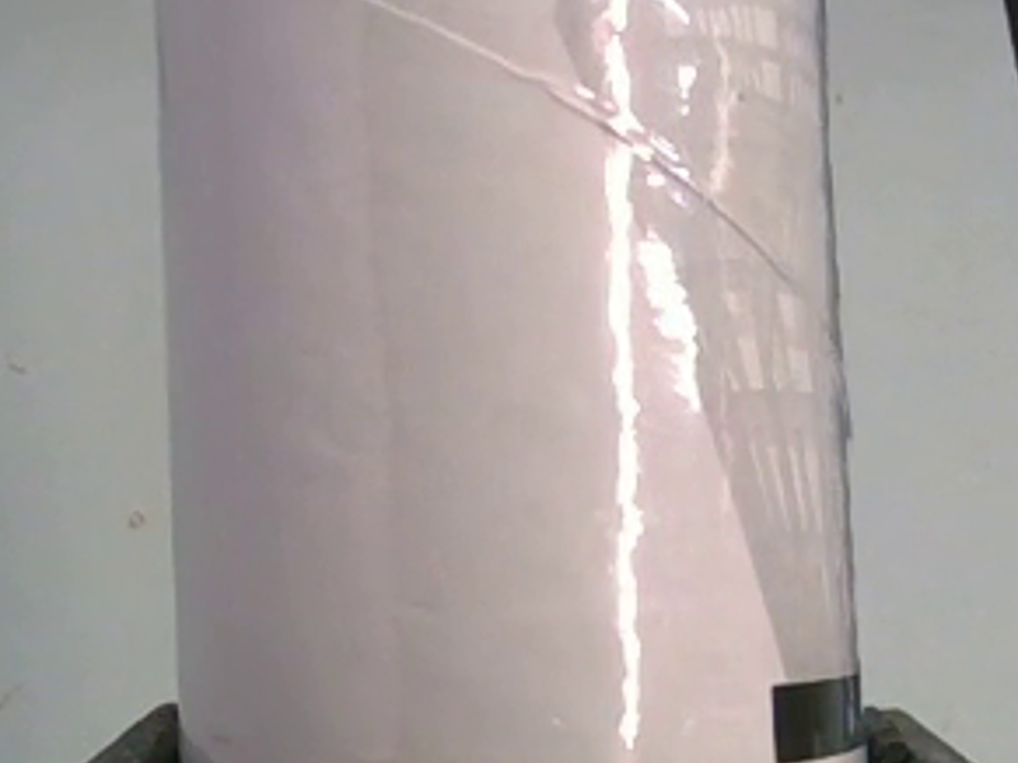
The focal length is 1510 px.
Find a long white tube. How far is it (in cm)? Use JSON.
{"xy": [502, 288], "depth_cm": 10.8}
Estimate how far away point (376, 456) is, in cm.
10.9
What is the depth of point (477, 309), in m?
0.108
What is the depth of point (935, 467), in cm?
39.3
